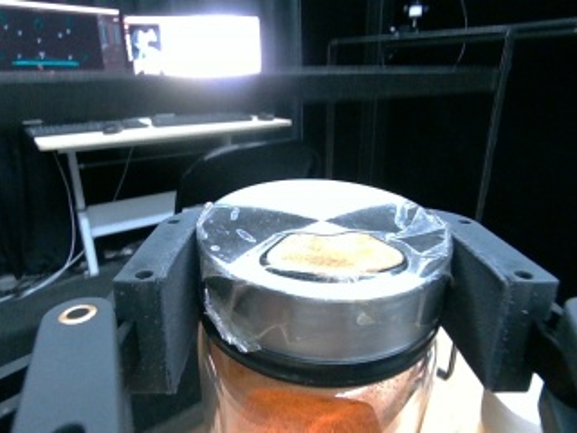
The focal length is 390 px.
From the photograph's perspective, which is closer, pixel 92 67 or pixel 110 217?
pixel 110 217

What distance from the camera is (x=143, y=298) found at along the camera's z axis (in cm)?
6.6

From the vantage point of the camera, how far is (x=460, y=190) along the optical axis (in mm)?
1435

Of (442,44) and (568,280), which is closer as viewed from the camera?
(568,280)

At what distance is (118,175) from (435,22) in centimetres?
157.6

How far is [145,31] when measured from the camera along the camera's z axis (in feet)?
5.942

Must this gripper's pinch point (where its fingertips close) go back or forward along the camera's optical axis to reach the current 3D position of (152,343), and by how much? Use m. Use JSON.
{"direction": "back", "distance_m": 0.044}

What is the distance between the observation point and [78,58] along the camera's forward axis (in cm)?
166.4

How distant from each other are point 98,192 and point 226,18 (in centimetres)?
110.0

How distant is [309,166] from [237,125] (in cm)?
90.1

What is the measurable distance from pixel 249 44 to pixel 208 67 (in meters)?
0.267

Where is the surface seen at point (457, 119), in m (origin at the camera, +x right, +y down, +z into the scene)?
(0.594, -0.341, 1.398)

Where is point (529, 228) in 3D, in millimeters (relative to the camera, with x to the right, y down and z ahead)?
(769, 38, 1273)

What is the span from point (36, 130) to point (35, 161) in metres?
0.378

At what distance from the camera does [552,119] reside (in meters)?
1.160

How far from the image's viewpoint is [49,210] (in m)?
1.932

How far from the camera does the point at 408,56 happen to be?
149.8cm

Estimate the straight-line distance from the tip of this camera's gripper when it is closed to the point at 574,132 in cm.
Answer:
131.0

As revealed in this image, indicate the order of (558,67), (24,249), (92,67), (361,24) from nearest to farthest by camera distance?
(558,67) < (361,24) < (92,67) < (24,249)

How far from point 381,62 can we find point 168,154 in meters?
1.184

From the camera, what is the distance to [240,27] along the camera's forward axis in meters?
2.046

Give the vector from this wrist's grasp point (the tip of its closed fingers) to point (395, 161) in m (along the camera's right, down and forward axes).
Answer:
(0.439, -0.236, 1.534)

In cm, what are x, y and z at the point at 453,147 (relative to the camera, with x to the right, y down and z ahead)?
(59.4, -25.1, 142.9)

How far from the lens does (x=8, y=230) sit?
1846 millimetres

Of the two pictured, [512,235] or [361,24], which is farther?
[361,24]

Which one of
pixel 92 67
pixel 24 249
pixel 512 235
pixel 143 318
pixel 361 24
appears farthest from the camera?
pixel 24 249

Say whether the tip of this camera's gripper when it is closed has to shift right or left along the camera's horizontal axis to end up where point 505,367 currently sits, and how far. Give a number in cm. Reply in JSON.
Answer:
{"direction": "right", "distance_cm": 3.2}
